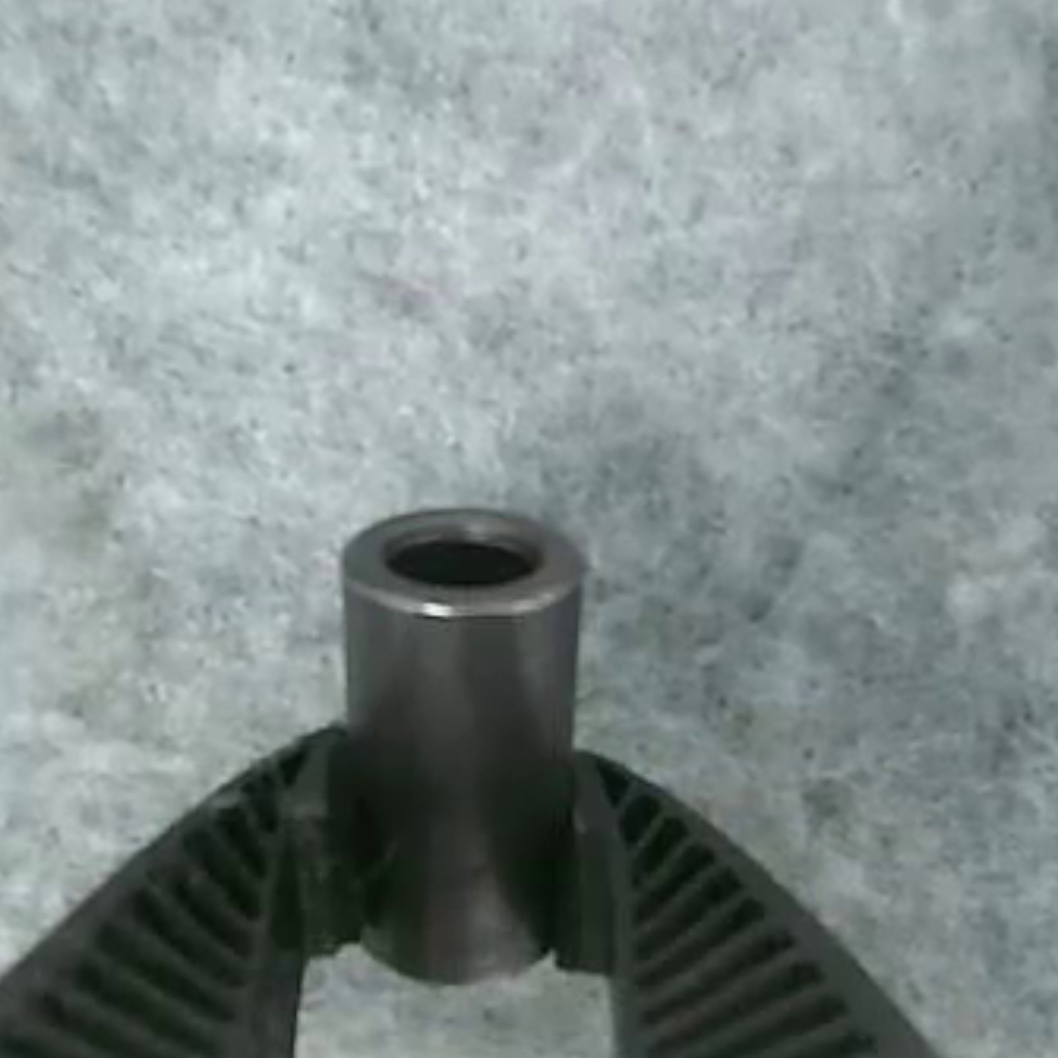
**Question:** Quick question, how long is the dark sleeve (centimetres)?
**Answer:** 4.1 cm

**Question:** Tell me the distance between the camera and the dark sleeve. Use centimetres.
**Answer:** 11.2 cm

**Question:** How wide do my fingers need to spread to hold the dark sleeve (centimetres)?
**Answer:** 1.8 cm

